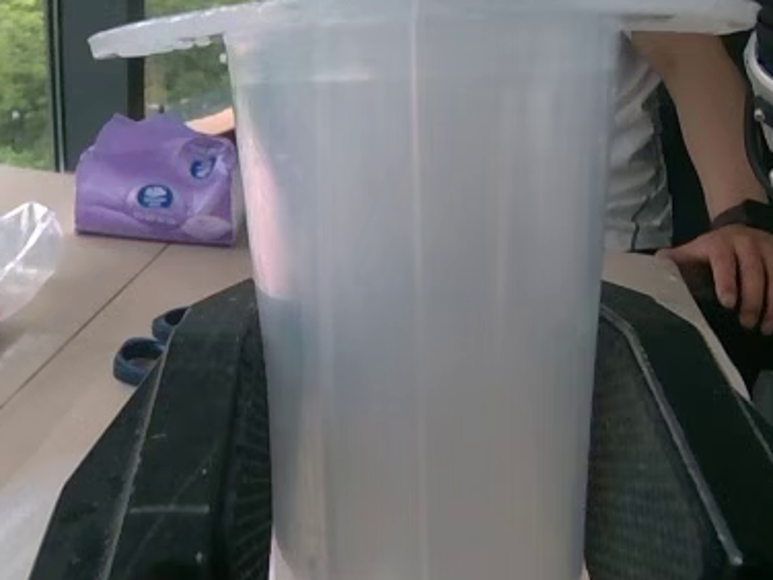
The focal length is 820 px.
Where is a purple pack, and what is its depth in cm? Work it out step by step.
Location: (155, 179)
Edges: (156, 239), (164, 116)
Span in pixels = sqrt((164 - 156)**2 + (239 - 116)**2) = 123 px
Real span ~ 8.8 cm
Depth = focal length * real span / span in pixels = 820 * 8.8 / 123 = 58.7 cm
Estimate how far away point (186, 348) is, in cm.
7.8
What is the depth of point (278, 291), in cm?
7.7
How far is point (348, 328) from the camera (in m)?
0.074
